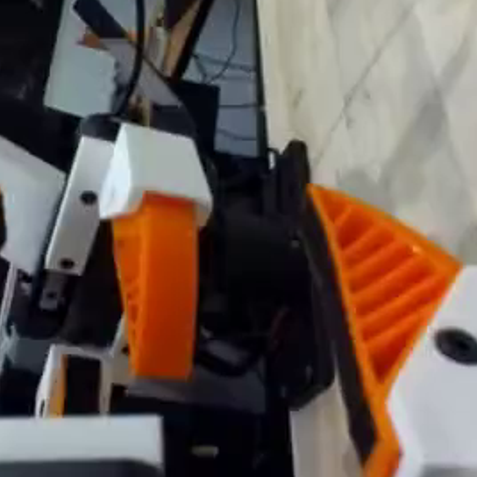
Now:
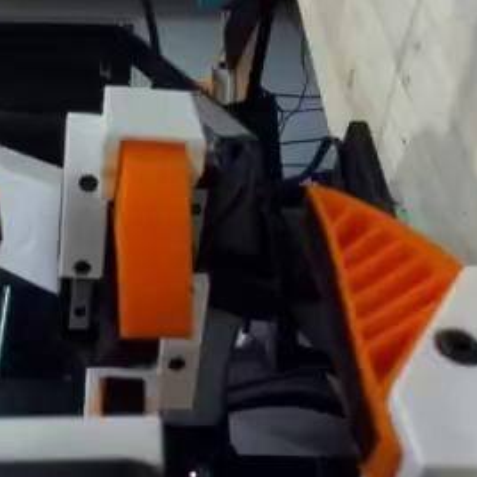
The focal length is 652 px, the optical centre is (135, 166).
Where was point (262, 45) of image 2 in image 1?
[203, 14]
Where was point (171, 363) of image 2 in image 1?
[120, 347]
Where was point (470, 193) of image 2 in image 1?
hidden
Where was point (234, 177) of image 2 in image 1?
hidden
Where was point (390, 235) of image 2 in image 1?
on the gripper
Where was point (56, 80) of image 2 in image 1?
out of view
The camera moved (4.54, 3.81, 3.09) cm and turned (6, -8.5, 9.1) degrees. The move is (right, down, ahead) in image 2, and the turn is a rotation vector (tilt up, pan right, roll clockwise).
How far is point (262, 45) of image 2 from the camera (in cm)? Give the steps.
Match in image 1: (203, 14)
Lens distortion: small
With the camera's turn undone = (203, 14) rotated by (-6, 8.5, -9.1) degrees = (280, 65)
Parallax in y = 65 - 45 = 20 px
Pixels from centre = 65 - 166 = -101 px
Depth = (focal length · move down - pixels from centre · move ahead) / parallax = (652 · 3.81 - (-101) · 3.09) / 20 = (2484.12 - (-312.09)) / 20 = 2796.21 / 20 = 139.8 cm
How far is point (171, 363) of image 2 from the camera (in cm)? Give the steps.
Match in image 1: (120, 347)
Lens distortion: small
With the camera's turn undone = (120, 347) rotated by (-6, 8.5, -9.1) degrees = (254, 418)
Parallax in x = 254 - 171 = 83 px
Pixels from centre = 254 - 135 = 119 px
Depth = (focal length · move right - pixels from centre · move ahead) / parallax = (652 · 4.54 - 119 · 3.09) / 83 = (2960.08 - 367.71) / 83 = 2592.37 / 83 = 31.2 cm
